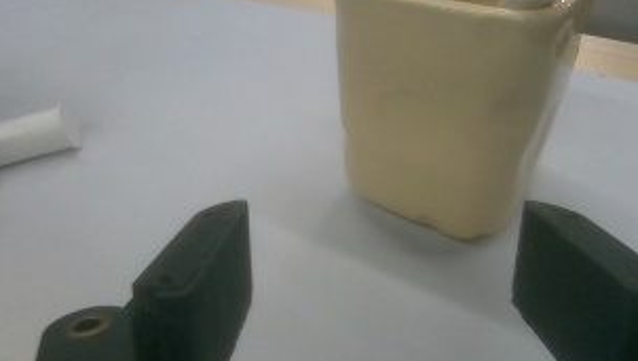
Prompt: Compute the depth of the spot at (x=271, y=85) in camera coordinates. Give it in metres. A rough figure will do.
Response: Estimated at 0.32 metres.

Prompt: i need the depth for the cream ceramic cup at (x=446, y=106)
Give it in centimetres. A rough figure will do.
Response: Roughly 16 centimetres from the viewpoint.

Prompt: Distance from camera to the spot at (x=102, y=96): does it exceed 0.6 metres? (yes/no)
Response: no

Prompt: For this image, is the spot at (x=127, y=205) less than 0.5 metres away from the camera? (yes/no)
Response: yes

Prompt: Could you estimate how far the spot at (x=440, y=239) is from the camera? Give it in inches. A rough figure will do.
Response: 9 inches or so.

